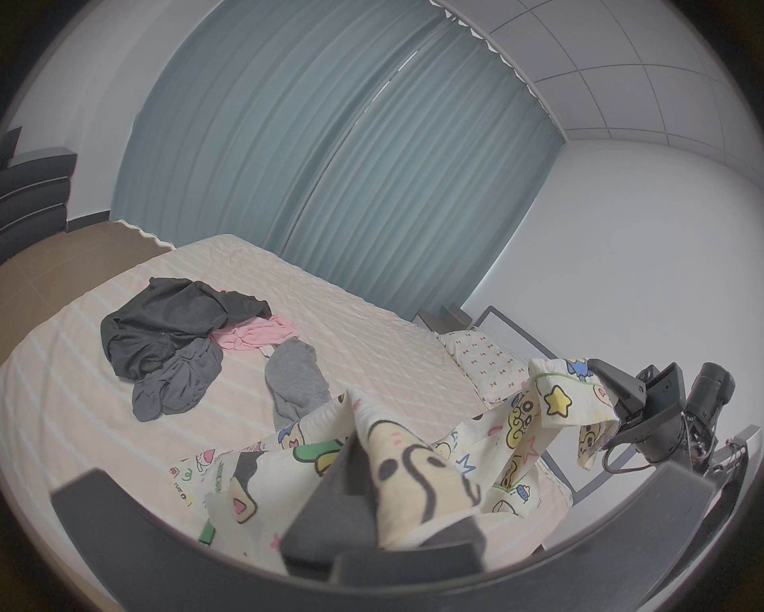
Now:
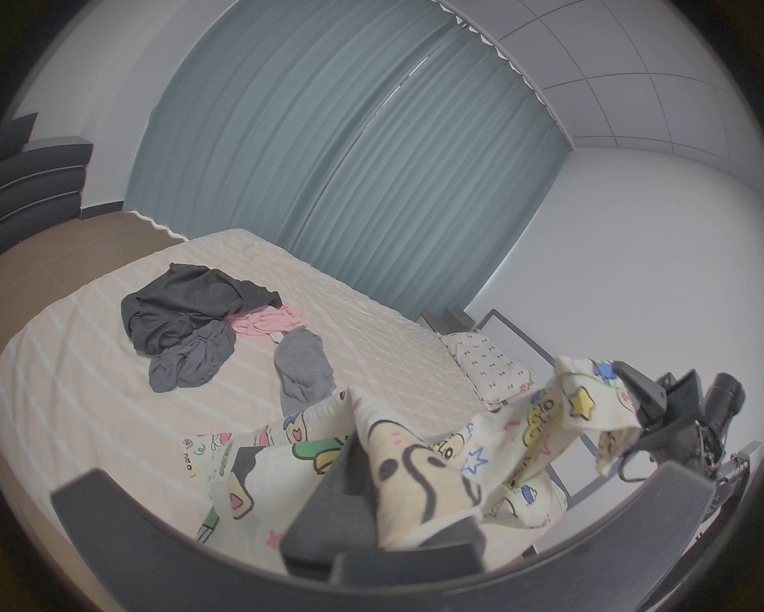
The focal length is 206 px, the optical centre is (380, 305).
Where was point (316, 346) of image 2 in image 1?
[309, 359]
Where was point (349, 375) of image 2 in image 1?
[345, 386]
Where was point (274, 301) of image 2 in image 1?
[263, 311]
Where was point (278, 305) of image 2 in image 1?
[267, 315]
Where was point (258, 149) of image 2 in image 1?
[244, 151]
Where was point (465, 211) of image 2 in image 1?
[459, 207]
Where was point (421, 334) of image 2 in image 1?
[418, 335]
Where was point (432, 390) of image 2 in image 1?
[432, 394]
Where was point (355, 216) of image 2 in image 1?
[346, 216]
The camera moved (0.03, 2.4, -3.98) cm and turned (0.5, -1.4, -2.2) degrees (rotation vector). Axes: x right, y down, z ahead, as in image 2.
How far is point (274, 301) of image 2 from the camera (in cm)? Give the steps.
Match in image 1: (263, 311)
Lens distortion: too large to triangulate
Depth by eye ≈ 60.6 cm
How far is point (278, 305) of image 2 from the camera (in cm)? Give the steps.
Match in image 1: (267, 315)
Lens distortion: too large to triangulate
Depth by eye ≈ 62.5 cm
